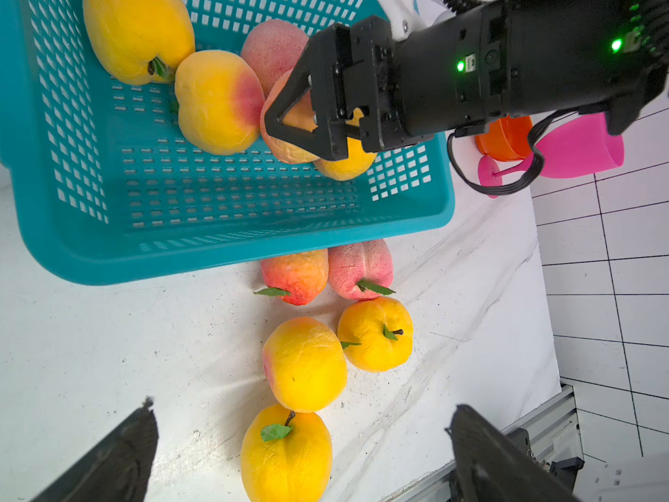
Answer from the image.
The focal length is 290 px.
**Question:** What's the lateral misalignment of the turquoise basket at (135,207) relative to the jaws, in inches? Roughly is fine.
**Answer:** left: 5 in

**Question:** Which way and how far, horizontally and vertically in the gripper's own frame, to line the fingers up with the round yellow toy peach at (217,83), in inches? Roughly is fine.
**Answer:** left: 2 in / up: 4 in

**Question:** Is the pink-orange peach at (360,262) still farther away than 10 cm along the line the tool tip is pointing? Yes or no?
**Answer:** yes

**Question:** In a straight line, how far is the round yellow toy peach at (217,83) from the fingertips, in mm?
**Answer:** 230 mm

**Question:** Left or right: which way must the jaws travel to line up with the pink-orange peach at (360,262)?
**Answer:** right

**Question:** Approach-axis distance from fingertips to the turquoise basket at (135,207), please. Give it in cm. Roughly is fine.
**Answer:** 18 cm

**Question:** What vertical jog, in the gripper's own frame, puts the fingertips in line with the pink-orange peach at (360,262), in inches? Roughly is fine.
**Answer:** down: 2 in

